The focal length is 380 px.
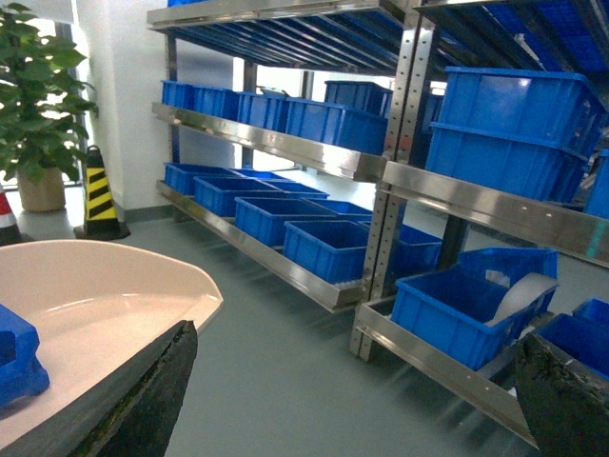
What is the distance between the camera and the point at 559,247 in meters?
0.904

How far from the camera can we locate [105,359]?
27.6 cm

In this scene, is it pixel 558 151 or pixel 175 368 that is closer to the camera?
pixel 175 368

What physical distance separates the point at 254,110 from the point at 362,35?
609mm

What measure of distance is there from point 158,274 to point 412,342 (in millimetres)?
1147

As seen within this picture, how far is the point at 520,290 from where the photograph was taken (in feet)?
4.941

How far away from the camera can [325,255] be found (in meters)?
1.629

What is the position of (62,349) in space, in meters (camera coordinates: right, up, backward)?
(-0.187, -0.086, -0.282)

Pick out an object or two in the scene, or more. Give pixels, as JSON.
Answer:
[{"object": "potted plant", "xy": [37, 95]}, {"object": "striped cone", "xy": [99, 200]}]

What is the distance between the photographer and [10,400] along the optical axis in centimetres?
22.7

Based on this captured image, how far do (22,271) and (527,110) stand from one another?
1.094m

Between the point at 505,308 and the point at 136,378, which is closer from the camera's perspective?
the point at 136,378

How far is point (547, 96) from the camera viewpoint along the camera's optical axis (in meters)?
0.939

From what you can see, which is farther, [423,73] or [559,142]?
[423,73]

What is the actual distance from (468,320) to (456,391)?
0.239 metres

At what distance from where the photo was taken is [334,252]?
5.207 feet

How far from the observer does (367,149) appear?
1.552 metres

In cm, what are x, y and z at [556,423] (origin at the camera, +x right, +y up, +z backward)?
(5.3, -4.1, -8.2)
